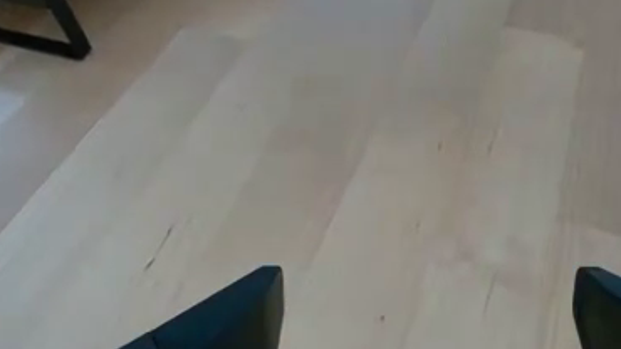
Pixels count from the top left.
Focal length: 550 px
Determine whether the spot at pixel (316, 232) is located at a distance greater than 400 mm from the camera. (Y/N) N
Taking depth into account, what's the distance between the spot at pixel (249, 151) and the spot at pixel (408, 239)? Answer in mm. No need to be exact. Approximately 92 mm
Tell me the distance between the spot at pixel (519, 91) and the spot at pixel (264, 306). Answer in mm. No need to be exact. Approximately 231 mm
What is the depth value of the spot at pixel (249, 151)? Answer in mm. No need to be exact. Approximately 272 mm
What's the camera depth reading for the spot at pixel (264, 306)? Answer in mm. No need to be exact. Approximately 91 mm
how about the spot at pixel (422, 104), is it farther than 600 mm from the camera
(Y/N) N
